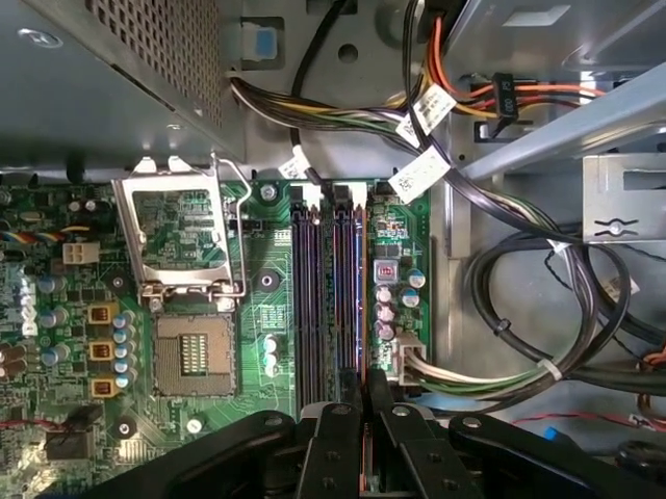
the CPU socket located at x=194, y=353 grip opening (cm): 3.9
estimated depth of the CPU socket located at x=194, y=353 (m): 0.205
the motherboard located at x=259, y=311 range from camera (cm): 20.4
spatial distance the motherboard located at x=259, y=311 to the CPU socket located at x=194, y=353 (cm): 3.9
